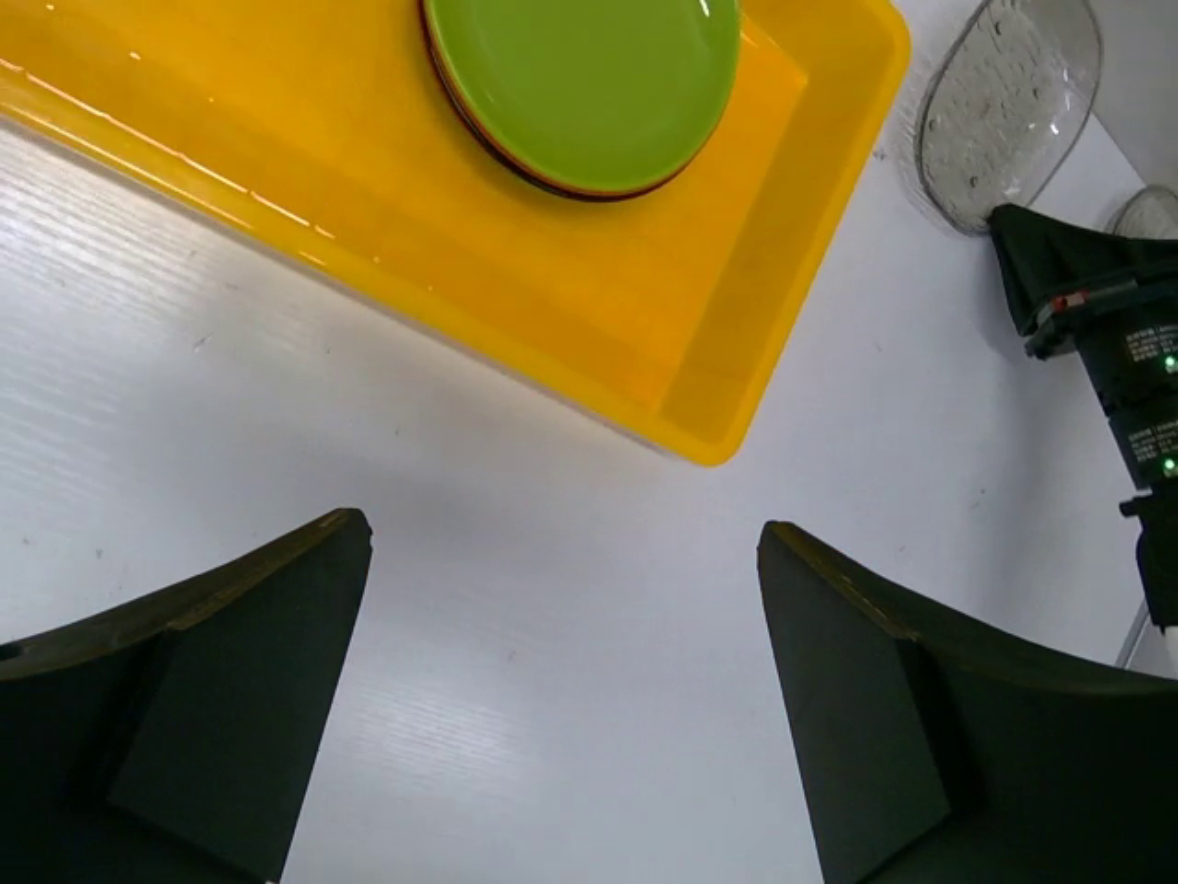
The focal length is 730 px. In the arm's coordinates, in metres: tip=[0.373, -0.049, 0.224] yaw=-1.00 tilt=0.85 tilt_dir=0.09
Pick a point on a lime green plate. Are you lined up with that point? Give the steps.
Lime green plate: pixel (580, 85)
Where the gripper would land if lowered straight down: (364, 420)
Gap right in the image ≈ 0.085 m
Gap up in the image ≈ 0.145 m
Image right, in the arm's axes = (cos(yaw), sin(yaw)) = (cos(-1.00), sin(-1.00)) = (0.540, -0.841)
Image up, in the arm's axes = (-sin(yaw), cos(yaw)) = (0.841, 0.540)
Move = gap right · image right + gap up · image up = 0.085 · (0.540, -0.841) + 0.145 · (0.841, 0.540) = (0.168, 0.007) m
Target = tip + move = (0.373, -0.049) + (0.168, 0.007) = (0.541, -0.042) m
Length of the move = √(0.168² + 0.007²) = 0.168 m
Lined up (within 0.02 m)? 0.168 ≥ 0.02, so no
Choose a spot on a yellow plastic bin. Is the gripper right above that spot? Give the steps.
Yellow plastic bin: pixel (737, 277)
Where the gripper would land if lowered straight down: (364, 420)
Gap right in the image ≈ 0.196 m
Gap up in the image ≈ 0.072 m
Image right, in the arm's axes = (cos(yaw), sin(yaw)) = (cos(-1.00), sin(-1.00)) = (0.540, -0.841)
Image up, in the arm's axes = (-sin(yaw), cos(yaw)) = (0.841, 0.540)
Move = gap right · image right + gap up · image up = 0.196 · (0.540, -0.841) + 0.072 · (0.841, 0.540) = (0.166, -0.126) m
Target = tip + move = (0.373, -0.049) + (0.166, -0.126) = (0.539, -0.175) m
Length of the move = √(0.166² + (-0.126)²) = 0.208 m
Lined up (within 0.02 m)? 0.208 ≥ 0.02, so no
